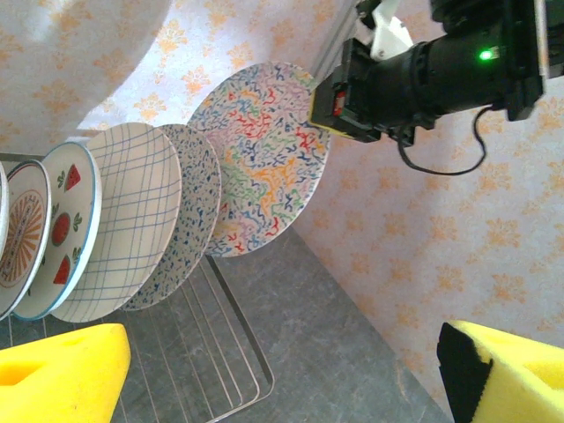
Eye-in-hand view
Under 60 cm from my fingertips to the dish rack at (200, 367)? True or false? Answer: true
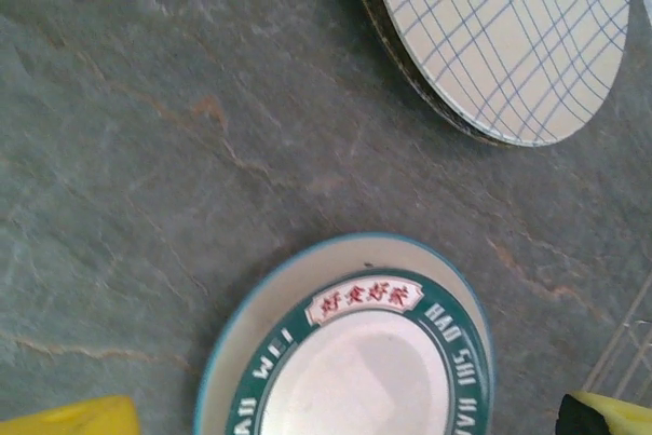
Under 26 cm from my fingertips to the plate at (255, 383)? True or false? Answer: true
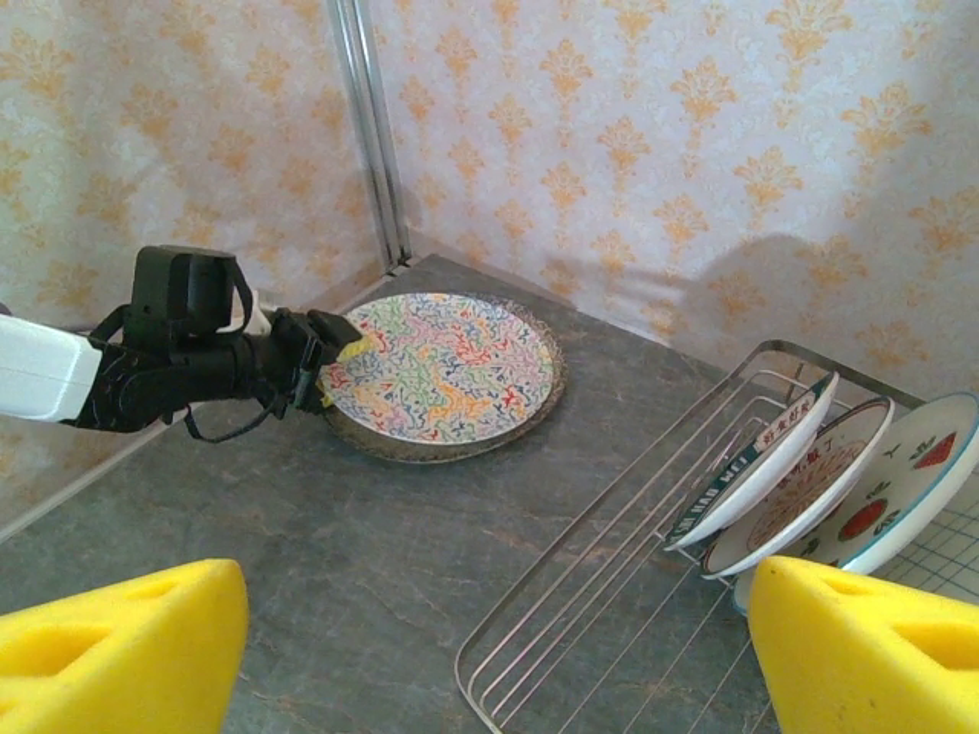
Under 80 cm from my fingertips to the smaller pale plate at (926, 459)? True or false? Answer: true
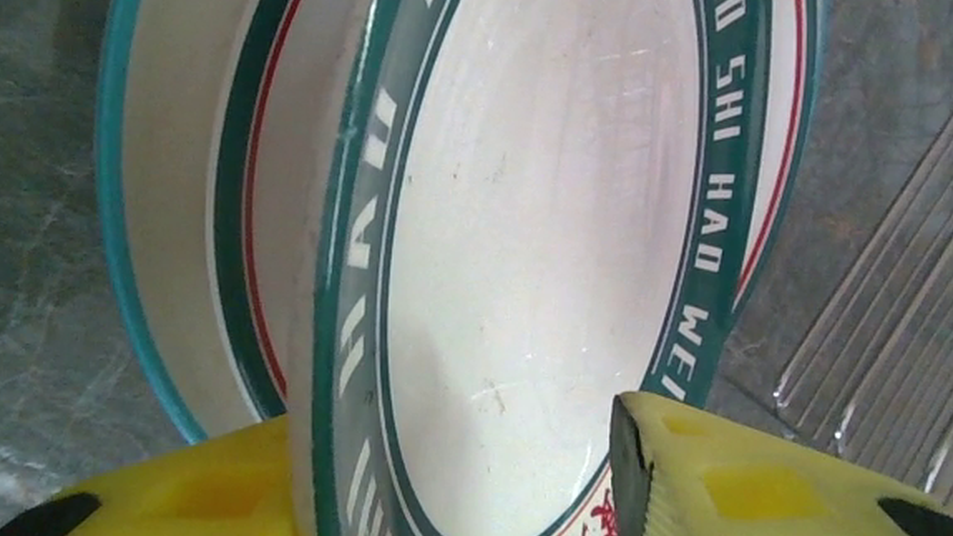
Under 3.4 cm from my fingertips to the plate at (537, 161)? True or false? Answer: false
